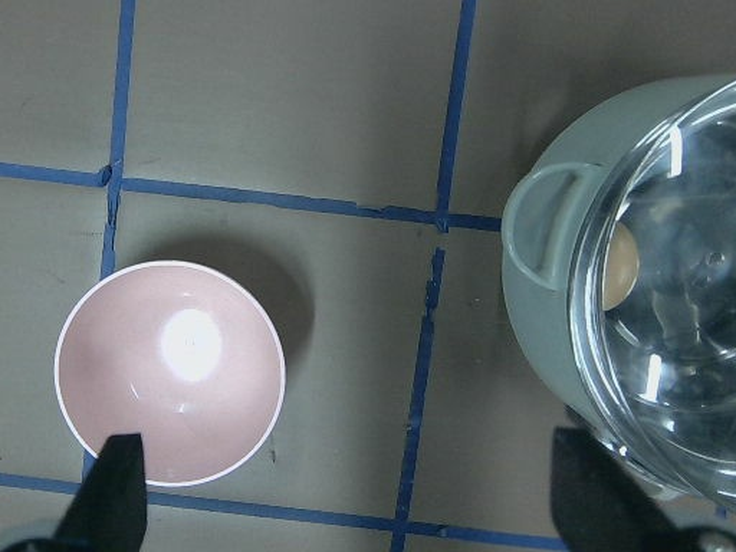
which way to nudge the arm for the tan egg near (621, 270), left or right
right
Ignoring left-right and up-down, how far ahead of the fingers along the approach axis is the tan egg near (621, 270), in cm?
about 25.0 centimetres
